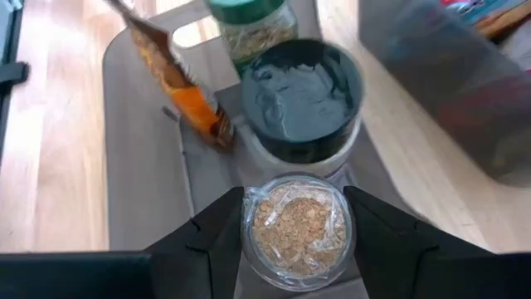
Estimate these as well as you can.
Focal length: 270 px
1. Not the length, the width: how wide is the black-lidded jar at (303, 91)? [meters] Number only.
0.042
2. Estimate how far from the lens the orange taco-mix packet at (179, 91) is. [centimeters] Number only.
14.3
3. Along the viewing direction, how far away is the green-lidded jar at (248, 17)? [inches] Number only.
5.1
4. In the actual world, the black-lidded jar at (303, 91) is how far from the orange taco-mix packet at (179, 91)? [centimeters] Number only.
7.5
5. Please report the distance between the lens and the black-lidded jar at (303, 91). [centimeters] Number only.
9.8
